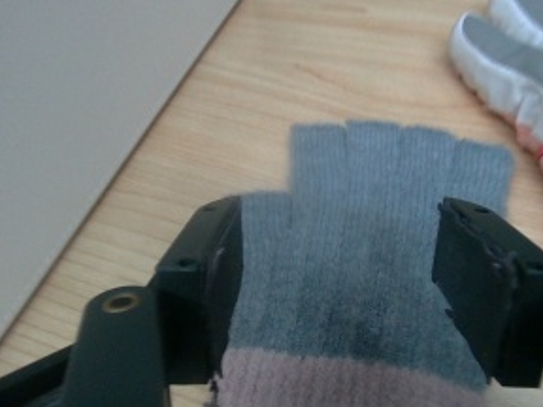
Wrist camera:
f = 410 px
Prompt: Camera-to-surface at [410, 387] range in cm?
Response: 9.7 cm

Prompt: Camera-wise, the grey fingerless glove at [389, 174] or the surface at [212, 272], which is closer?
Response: The surface at [212, 272]

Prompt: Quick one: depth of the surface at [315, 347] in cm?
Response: 11.3 cm

